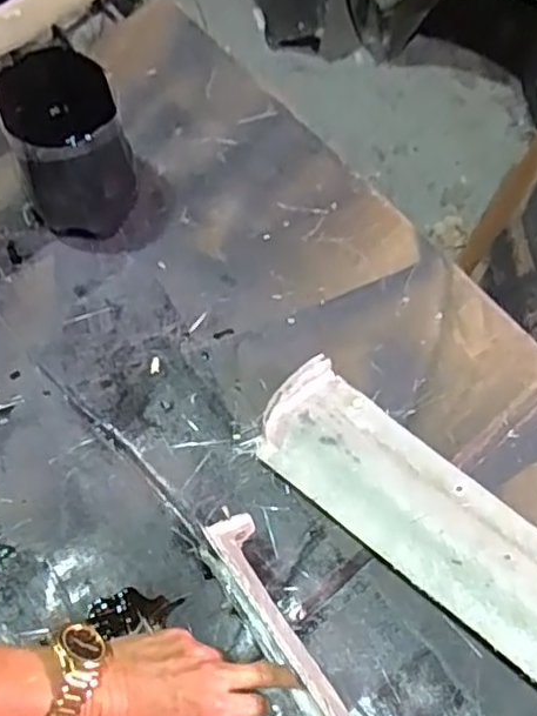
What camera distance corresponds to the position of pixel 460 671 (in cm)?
54.9

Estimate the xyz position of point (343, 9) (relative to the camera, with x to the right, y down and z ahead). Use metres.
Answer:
(0.159, -0.695, 1.774)

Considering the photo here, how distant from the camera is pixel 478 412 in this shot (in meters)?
0.658

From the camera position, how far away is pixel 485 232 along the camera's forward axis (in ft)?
4.887

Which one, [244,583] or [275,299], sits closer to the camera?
[244,583]

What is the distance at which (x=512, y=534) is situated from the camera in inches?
22.59

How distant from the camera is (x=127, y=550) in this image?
584mm

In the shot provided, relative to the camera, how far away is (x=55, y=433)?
0.637 meters

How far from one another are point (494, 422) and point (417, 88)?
131.5 centimetres

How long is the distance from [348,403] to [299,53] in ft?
4.408

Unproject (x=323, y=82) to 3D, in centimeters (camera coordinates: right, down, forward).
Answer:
(12.1, -56.6, 179.7)

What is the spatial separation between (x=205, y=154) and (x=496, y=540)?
475 millimetres

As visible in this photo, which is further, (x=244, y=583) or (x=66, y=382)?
(x=66, y=382)

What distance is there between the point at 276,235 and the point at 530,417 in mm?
298

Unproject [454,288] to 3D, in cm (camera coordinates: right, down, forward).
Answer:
(17.7, -5.3, 72.0)

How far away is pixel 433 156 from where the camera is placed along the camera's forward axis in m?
1.713

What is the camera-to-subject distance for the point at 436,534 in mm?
563

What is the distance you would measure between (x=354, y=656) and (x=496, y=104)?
1518 mm

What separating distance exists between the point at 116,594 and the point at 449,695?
0.963 ft

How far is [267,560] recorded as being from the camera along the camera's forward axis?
0.592 metres
